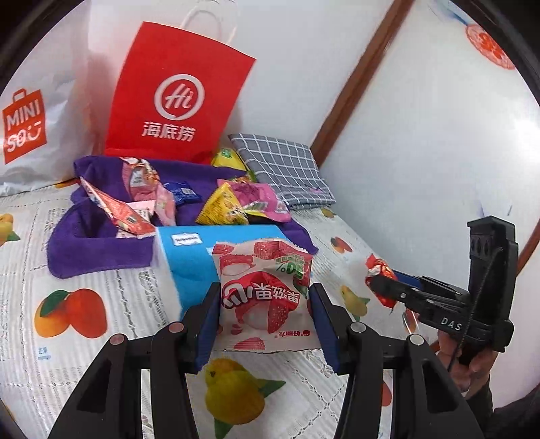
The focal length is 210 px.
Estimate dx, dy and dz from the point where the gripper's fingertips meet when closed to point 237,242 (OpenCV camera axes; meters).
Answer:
(-0.028, -0.027, 0.072)

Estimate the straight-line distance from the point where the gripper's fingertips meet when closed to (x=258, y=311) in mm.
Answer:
35

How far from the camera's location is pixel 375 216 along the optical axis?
2.143 feet

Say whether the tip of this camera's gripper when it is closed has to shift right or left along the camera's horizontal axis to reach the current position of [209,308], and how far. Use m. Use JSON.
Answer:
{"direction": "left", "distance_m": 0.025}

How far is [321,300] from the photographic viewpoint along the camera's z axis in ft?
0.307

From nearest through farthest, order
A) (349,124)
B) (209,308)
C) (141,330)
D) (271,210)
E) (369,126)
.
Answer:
1. (209,308)
2. (141,330)
3. (271,210)
4. (369,126)
5. (349,124)

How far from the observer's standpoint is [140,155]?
297 mm

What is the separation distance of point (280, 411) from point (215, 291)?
0.136 meters

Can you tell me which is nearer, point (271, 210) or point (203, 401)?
point (203, 401)

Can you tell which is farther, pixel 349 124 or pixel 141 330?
pixel 349 124

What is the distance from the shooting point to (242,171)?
17.22 inches

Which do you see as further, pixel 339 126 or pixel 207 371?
pixel 339 126

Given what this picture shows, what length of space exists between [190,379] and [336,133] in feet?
2.679

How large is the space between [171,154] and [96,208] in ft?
0.600

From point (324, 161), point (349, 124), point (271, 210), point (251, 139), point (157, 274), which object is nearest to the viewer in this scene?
point (157, 274)

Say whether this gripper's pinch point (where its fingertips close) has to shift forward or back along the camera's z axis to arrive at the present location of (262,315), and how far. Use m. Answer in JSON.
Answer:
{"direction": "back", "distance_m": 0.035}

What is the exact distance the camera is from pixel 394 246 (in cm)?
61.5

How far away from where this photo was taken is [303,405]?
14.5cm

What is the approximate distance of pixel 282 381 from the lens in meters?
0.161

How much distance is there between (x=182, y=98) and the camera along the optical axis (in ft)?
0.879

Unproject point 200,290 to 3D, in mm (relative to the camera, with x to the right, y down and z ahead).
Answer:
(-49, 42, 145)

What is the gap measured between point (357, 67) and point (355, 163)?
0.394 m

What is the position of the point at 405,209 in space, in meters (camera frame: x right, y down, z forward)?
(0.462, -0.083, 0.575)

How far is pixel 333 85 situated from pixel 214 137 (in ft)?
1.712

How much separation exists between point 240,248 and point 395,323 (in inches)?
14.14

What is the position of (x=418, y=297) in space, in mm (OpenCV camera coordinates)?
(135, 56, 142)

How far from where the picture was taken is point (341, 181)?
2.381ft
